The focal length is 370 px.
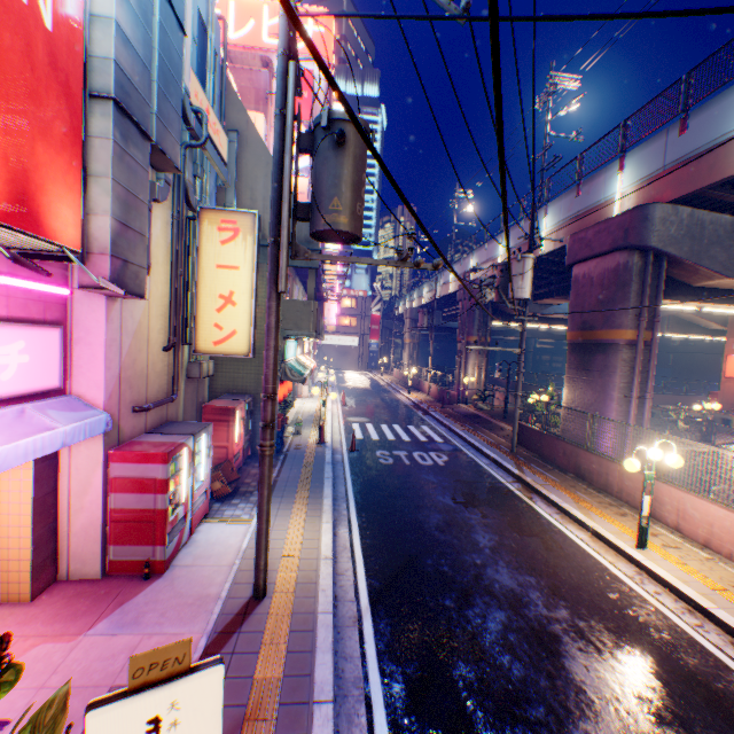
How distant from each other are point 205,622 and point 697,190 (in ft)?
53.9

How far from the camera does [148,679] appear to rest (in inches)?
95.4

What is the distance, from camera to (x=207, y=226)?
8398mm

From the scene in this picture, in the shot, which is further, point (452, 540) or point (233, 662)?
point (452, 540)

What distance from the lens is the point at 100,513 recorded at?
19.2 feet

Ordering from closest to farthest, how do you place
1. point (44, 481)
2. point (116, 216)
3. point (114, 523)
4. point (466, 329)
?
1. point (116, 216)
2. point (44, 481)
3. point (114, 523)
4. point (466, 329)

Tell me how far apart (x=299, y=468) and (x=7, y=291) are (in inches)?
335

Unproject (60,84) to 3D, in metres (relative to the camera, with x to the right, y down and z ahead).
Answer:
(-3.50, -3.23, 4.19)

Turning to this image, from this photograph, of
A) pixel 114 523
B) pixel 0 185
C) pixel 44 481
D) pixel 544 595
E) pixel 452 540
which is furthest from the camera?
pixel 452 540

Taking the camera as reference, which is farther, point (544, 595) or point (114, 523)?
point (544, 595)

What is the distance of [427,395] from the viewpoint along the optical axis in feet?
102

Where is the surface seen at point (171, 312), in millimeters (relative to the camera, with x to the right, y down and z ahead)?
(-4065, -1132, 7629)

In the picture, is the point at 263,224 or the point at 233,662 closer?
the point at 233,662

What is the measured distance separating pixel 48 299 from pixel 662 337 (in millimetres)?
73666

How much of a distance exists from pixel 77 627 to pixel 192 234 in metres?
7.76

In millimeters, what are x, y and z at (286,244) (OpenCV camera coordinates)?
(-1163, -1756, 5277)

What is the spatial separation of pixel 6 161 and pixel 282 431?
10.7 meters

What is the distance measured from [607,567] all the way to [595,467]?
4631 millimetres

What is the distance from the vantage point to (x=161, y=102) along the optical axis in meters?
6.06

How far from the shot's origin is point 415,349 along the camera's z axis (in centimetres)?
4850

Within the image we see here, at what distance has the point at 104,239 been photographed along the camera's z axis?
4918mm

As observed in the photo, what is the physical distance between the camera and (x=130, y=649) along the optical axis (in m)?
4.64

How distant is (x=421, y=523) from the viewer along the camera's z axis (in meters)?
8.89
